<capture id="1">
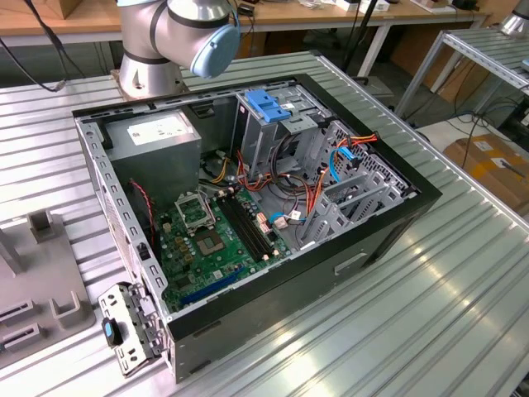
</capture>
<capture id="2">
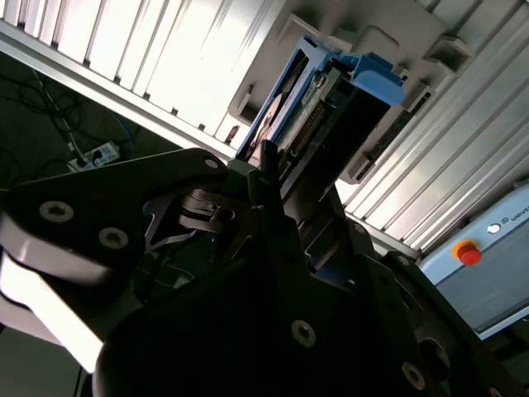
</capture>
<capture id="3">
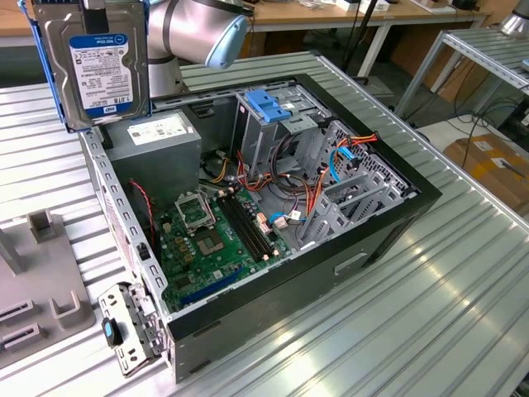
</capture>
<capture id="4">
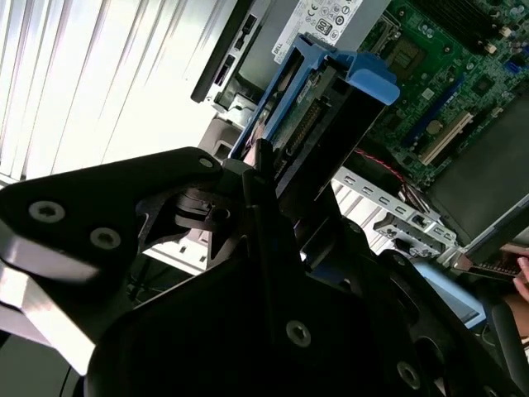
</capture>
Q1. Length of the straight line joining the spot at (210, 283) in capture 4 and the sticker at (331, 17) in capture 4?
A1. ~9.9 inches

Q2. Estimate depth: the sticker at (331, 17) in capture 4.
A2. ~10.2 inches

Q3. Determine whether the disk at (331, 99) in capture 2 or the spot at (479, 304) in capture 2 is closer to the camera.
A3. the disk at (331, 99) in capture 2

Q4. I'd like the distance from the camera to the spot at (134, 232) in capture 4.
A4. ~2.9 inches

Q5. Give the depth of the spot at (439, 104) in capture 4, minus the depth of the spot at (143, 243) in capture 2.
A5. 14.0 inches

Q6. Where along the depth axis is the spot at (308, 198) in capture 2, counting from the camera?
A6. ~5.1 inches

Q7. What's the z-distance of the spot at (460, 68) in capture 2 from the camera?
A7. ~14.1 inches

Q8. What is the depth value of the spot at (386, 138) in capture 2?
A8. ~16.6 inches

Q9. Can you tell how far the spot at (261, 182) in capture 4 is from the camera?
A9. ~4.5 inches

